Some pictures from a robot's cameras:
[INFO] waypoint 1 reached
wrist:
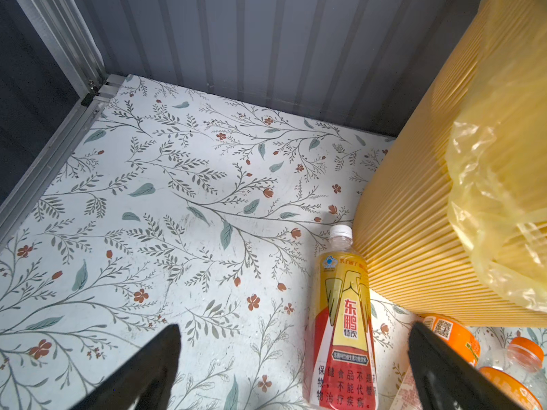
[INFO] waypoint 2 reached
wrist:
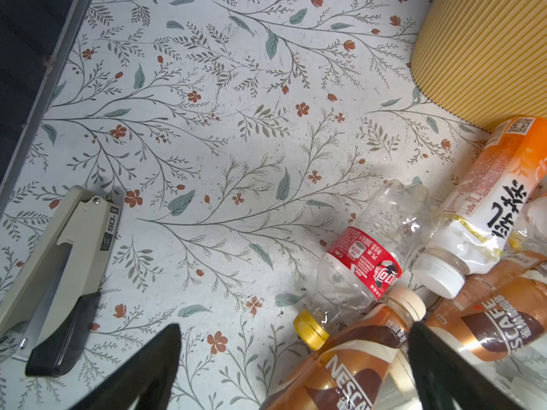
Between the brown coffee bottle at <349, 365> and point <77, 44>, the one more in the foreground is the brown coffee bottle at <349, 365>.
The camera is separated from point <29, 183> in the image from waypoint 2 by 27 cm.
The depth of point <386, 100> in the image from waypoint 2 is 27 cm.
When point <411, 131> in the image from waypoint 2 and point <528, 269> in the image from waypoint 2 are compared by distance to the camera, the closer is point <528, 269> in the image from waypoint 2.
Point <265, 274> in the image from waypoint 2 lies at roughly 24 cm from the camera.
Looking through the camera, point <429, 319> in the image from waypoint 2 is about 20 cm away.
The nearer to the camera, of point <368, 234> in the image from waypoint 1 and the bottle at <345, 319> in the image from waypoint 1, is the bottle at <345, 319> in the image from waypoint 1.
